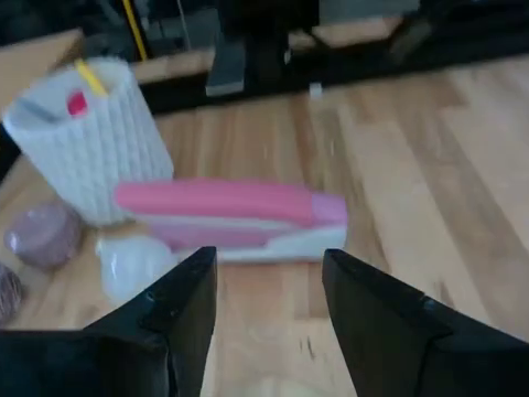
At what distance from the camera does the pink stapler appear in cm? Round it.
The pink stapler appears at a camera distance of 26 centimeters.
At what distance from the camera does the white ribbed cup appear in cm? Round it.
The white ribbed cup appears at a camera distance of 31 centimeters.
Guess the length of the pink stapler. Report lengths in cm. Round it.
The maximum extent of the pink stapler is roughly 16 centimeters.
